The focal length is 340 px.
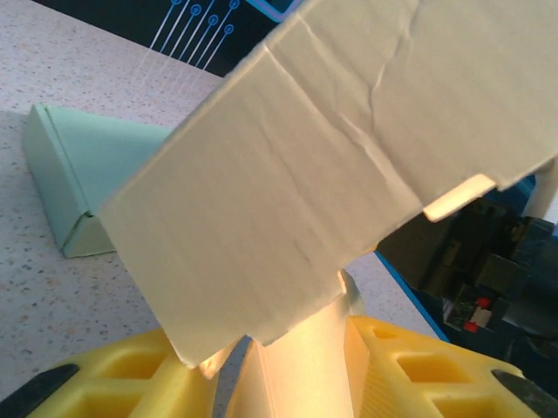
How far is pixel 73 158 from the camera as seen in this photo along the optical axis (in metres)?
0.227

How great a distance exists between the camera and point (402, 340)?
0.074m

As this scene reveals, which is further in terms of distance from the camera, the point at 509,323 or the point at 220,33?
the point at 220,33

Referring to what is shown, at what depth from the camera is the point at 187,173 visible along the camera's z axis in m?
0.061

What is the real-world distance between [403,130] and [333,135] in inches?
0.44

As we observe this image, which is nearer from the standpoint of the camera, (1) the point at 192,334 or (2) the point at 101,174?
(1) the point at 192,334

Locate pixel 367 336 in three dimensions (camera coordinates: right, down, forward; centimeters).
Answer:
(2.0, 2.9, 7.6)

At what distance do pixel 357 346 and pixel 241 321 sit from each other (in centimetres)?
3.3

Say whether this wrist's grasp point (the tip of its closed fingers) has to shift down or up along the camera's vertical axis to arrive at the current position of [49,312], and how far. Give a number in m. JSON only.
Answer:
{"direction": "down", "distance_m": 0.026}

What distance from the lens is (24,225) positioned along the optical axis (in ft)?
0.716

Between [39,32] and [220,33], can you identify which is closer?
[39,32]

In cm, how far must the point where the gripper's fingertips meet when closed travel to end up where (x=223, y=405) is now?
17.0

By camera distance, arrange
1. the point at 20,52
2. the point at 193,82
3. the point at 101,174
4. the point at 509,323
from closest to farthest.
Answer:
1. the point at 509,323
2. the point at 101,174
3. the point at 20,52
4. the point at 193,82

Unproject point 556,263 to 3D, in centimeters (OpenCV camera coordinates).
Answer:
(14.4, 2.9, 17.5)

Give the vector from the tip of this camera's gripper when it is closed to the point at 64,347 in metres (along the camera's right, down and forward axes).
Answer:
(-0.121, 0.044, 0.095)

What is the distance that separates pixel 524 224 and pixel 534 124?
0.137 metres

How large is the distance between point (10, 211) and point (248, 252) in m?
0.231

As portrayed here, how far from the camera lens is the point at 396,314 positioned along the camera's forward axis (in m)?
0.479

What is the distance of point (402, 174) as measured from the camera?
5.4 cm

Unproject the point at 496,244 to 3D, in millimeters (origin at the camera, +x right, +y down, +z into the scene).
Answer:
(115, 19, 178)

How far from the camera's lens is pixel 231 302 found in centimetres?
6.2

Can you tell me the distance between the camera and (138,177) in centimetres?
6.3

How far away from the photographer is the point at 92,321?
207 millimetres

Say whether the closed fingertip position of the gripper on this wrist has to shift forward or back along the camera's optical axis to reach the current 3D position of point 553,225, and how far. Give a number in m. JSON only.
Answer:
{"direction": "forward", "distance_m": 0.063}

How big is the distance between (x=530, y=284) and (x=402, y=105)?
0.570 ft

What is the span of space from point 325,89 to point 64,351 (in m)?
0.208

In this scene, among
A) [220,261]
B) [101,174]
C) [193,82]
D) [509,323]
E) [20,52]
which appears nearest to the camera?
[220,261]
